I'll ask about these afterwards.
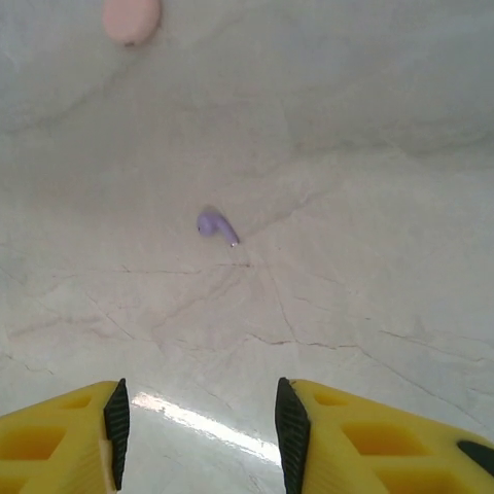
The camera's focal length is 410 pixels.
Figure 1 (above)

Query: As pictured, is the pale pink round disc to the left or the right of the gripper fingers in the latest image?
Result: left
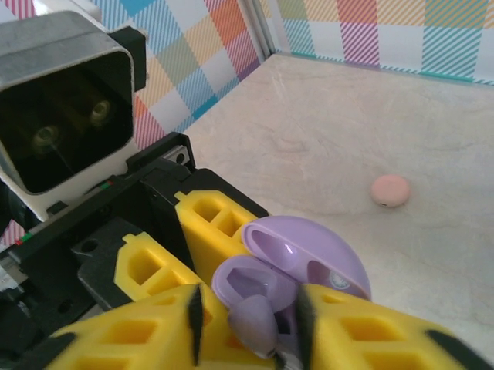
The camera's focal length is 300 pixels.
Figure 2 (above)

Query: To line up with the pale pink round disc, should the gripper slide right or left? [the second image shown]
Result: right
